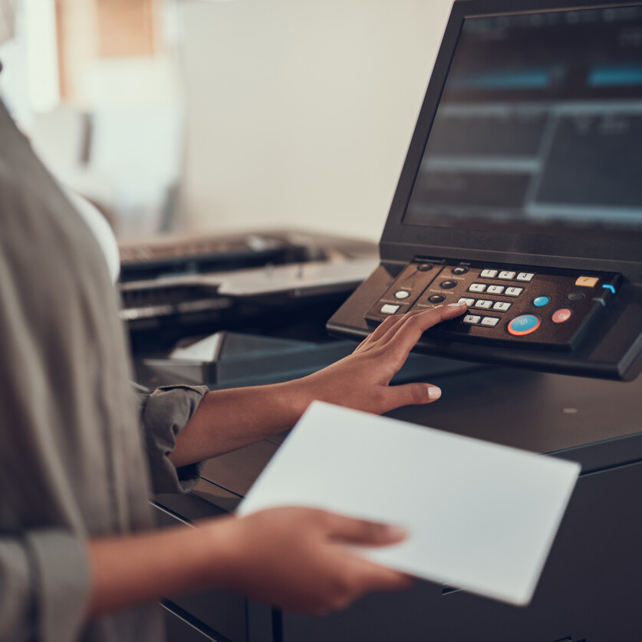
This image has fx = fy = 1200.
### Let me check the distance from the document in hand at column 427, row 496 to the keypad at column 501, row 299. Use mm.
Roughly 326mm.

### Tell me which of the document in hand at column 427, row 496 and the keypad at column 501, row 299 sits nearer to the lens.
The document in hand is closer.

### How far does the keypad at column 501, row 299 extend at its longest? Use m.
0.234m.

